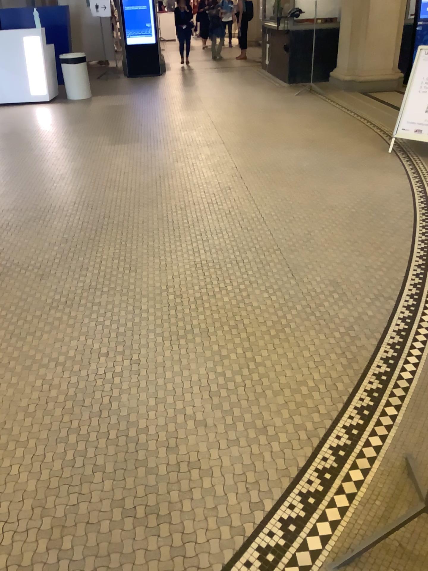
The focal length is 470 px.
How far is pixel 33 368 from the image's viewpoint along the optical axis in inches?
89.6

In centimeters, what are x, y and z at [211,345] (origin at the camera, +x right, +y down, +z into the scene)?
(-1, 33, 237)

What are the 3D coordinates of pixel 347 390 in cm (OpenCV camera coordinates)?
(59, 49, 207)

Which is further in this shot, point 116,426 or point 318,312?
point 318,312

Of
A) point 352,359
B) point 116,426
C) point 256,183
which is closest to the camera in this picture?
point 116,426

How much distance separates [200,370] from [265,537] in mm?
839

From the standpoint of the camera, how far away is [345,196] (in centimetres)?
404

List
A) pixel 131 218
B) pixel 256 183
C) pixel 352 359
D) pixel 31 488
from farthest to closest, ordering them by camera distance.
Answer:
pixel 256 183
pixel 131 218
pixel 352 359
pixel 31 488

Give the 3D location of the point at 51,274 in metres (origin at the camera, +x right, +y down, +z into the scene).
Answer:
(-1.05, -0.03, 3.06)

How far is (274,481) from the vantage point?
5.54 ft

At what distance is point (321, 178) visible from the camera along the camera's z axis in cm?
445

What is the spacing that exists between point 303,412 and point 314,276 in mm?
1142

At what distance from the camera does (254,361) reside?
226 cm

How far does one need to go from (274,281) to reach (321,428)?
1.16m

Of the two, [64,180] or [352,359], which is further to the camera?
[64,180]

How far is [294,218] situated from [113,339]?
6.10 ft

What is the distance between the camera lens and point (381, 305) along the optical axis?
104 inches

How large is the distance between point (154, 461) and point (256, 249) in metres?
1.80

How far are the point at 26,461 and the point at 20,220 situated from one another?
8.20 feet

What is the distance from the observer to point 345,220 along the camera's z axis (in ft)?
11.8

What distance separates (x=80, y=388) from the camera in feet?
7.02

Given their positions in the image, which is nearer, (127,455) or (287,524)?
(287,524)

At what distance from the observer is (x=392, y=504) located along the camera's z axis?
1556 mm
